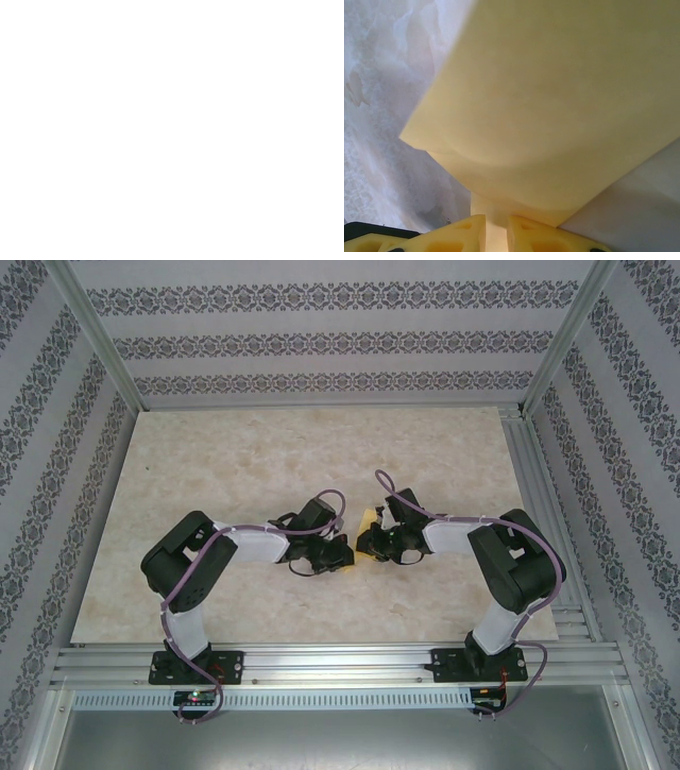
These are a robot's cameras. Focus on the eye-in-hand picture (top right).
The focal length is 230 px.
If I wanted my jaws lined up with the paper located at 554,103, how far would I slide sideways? Close to 15 millimetres right.
